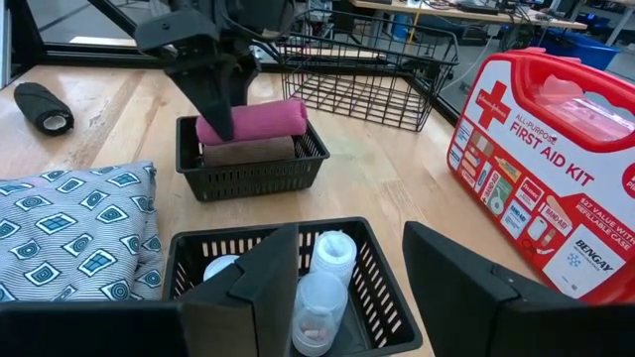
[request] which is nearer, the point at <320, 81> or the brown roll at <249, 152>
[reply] The brown roll at <249, 152>
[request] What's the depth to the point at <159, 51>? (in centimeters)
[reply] Roughly 24.9 cm
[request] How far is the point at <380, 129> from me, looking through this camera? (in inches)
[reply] Roughly 20.8 in
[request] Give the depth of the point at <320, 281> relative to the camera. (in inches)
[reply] Roughly 8.2 in
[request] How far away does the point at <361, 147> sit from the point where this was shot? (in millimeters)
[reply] Roughly 476 mm
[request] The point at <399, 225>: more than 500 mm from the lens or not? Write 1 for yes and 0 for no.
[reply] 0
